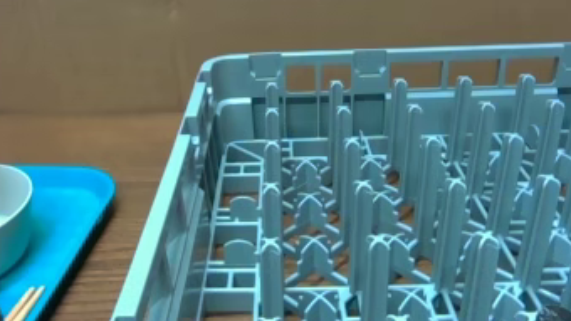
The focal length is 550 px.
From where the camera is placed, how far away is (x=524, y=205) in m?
0.429

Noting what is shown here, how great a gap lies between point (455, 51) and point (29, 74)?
480mm

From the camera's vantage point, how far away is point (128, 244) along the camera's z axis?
42.2 cm

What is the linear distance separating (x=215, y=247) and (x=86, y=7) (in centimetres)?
33.9

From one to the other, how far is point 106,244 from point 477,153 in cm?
30.1

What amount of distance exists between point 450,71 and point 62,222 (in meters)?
0.368

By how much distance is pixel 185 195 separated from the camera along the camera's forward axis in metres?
0.322

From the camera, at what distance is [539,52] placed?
18.98 inches

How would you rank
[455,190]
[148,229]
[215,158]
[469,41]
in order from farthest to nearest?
1. [469,41]
2. [215,158]
3. [455,190]
4. [148,229]

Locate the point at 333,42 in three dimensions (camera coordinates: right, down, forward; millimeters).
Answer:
(52, -130, 597)

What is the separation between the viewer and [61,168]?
1.611ft

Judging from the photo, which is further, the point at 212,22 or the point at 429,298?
the point at 212,22

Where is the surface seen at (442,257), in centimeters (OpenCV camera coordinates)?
(9.8, 6.1, 34.8)

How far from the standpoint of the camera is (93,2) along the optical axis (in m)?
0.586

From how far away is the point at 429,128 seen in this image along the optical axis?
1.683 ft

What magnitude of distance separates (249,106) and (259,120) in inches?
0.63

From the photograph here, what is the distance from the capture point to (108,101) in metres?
0.646

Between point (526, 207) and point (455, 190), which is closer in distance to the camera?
point (455, 190)

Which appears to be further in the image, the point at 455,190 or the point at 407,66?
the point at 407,66

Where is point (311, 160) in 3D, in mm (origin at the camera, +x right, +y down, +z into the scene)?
(23, 0, 489)

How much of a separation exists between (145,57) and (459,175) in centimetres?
36.6

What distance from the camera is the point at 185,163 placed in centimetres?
33.0

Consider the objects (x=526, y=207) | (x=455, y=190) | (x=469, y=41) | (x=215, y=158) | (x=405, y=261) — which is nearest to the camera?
(x=455, y=190)
